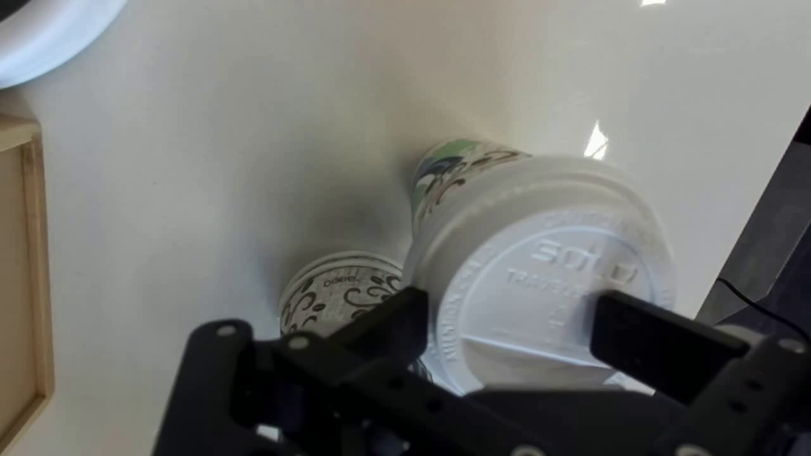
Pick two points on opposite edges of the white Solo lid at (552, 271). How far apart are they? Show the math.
Physical size ~ 7.9 cm
Opposite edges: (403, 278), (672, 267)
Apparent size = sqrt((672 - 403)**2 + (278 - 267)**2) = 269 px
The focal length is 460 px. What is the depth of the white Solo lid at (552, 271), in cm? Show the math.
Depth = focal length * physical size / apparent size = 460 * 7.9 / 269 = 13.5 cm
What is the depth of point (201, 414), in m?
0.086
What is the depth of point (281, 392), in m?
0.112
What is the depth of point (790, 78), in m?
0.251
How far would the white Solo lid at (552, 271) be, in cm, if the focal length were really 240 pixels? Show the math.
Depth = focal length * physical size / apparent size = 240 * 7.9 / 269 = 7.0 cm
